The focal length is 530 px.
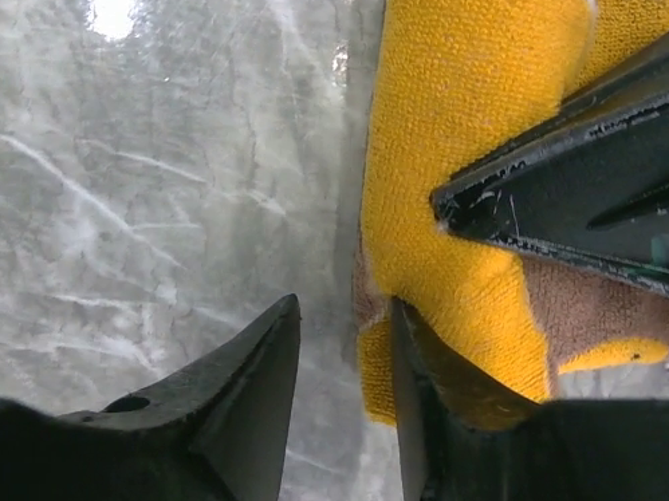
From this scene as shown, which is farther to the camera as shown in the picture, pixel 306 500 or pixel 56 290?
pixel 306 500

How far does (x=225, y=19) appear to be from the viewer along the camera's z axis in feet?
0.445

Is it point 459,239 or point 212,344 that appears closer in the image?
point 459,239

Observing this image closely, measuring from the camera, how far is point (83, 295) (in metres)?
0.148

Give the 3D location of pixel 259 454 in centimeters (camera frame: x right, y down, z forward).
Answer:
(-1.5, 4.1, 10.5)

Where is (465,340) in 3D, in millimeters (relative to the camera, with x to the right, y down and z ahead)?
(34, 23, 135)

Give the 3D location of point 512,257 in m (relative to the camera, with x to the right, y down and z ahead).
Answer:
(0.047, 0.002, 0.136)

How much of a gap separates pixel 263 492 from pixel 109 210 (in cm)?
8.3

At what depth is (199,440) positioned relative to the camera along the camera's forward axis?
2.71 inches

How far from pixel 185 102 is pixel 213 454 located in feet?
0.314

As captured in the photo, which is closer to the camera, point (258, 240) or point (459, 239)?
point (459, 239)

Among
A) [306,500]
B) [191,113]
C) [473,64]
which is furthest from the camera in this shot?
[306,500]

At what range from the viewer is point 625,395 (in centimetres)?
19.3

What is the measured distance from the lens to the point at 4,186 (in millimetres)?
137

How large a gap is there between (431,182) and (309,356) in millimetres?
70

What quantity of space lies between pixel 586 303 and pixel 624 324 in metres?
0.018

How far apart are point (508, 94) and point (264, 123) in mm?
64

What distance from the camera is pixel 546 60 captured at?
117 mm

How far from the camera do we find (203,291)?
15.3cm

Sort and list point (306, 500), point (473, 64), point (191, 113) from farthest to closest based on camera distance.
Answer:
1. point (306, 500)
2. point (191, 113)
3. point (473, 64)

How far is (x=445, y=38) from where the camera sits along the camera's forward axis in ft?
0.386

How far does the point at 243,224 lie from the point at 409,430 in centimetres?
7.4

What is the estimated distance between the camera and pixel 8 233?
140 millimetres
